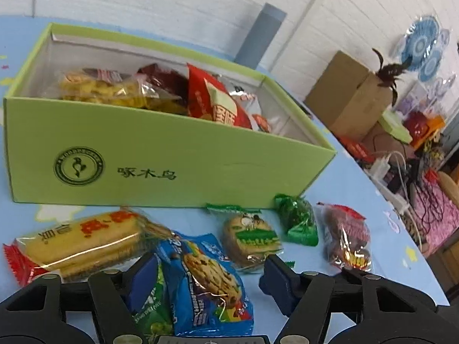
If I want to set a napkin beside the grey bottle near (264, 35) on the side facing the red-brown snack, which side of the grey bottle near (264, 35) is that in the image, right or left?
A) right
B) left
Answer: A)
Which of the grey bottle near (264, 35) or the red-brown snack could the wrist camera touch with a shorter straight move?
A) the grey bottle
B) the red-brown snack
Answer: B)
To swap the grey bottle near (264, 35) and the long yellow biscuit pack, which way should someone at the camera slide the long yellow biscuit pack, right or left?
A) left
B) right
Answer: B)
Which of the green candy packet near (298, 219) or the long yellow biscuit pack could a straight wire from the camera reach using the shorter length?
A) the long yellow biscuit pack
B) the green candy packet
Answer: A)
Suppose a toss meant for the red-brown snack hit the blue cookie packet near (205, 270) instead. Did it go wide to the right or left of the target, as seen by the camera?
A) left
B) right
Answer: A)
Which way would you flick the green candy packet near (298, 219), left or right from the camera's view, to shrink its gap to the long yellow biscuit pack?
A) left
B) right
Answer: A)
